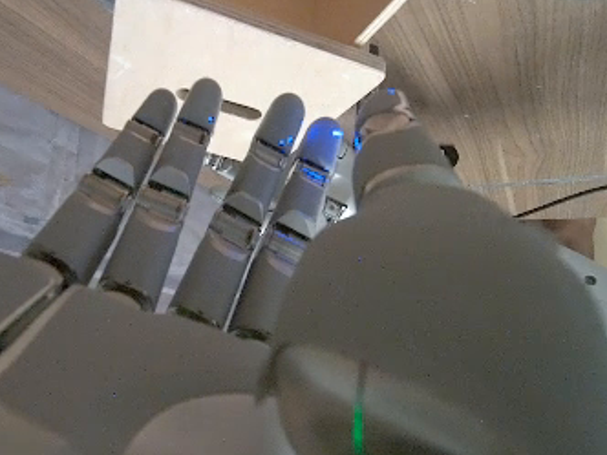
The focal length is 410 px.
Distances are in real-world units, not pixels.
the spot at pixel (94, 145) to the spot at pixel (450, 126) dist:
49.8 centimetres
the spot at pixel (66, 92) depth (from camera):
47.3 centimetres
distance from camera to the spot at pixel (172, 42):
21.0 centimetres
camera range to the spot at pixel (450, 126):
54.2 centimetres
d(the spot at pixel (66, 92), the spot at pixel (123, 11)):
36.0 centimetres
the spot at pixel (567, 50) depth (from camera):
40.2 centimetres
